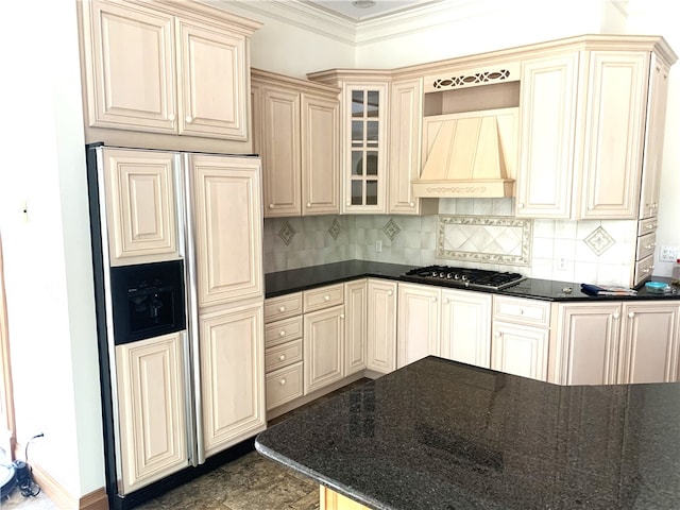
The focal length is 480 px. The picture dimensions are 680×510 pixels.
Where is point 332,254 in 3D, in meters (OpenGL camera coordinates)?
(-0.07, 0.00, -4.35)

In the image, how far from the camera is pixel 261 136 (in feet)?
10.7

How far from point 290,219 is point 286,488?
203 cm

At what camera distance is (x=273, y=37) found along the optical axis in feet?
12.1

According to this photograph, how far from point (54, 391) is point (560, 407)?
226 centimetres

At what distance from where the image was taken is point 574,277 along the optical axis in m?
3.45

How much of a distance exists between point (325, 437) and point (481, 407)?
481 millimetres

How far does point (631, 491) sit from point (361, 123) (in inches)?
129

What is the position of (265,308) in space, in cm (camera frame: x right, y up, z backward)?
(-48, -34, -309)

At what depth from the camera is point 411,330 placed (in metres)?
3.67

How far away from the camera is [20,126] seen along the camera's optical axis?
7.55 ft

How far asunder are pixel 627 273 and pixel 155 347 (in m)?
2.97

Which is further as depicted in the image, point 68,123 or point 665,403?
point 68,123

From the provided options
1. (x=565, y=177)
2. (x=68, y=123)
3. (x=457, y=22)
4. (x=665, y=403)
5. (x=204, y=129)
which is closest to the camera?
(x=665, y=403)

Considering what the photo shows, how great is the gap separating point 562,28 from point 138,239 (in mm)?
3091

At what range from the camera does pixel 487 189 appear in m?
3.34

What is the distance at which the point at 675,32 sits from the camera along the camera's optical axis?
3295 millimetres

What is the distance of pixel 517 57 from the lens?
3242mm

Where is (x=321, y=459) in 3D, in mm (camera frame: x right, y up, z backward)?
(-44, -489, -1150)

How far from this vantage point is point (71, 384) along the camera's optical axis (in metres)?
2.21

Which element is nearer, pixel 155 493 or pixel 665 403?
pixel 665 403

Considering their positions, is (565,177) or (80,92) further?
(565,177)

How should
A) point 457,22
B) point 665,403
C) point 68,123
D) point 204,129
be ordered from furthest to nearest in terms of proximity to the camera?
point 457,22 > point 204,129 > point 68,123 > point 665,403
